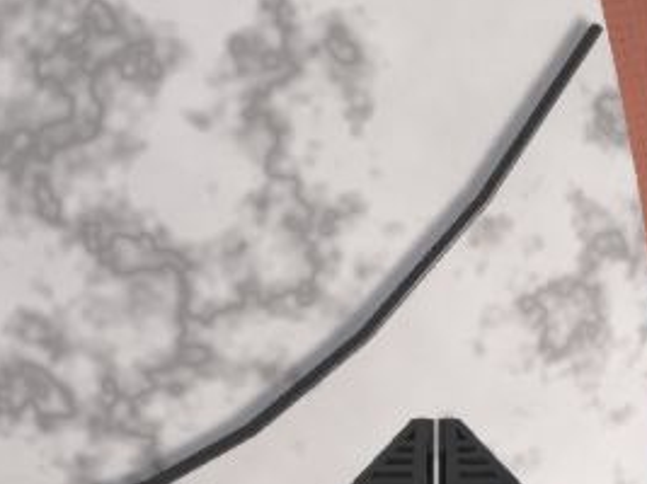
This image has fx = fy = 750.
Calculate the distance from the surface at (56, 129) to the surface at (102, 344).
72 mm

From where this photo was taken, how far away is the surface at (386, 83)?
250 mm

I'd like to know which is nearer the camera: the surface at (56, 129) or the surface at (367, 412).
the surface at (56, 129)

Where along the depth axis is the surface at (102, 344), counting from the camera?
240 mm

How far would I have to move to get from the surface at (30, 427) to the surface at (367, 412) in a straight line?
120 mm

How far off is the surface at (30, 427) from whoever took this picture?
238 mm

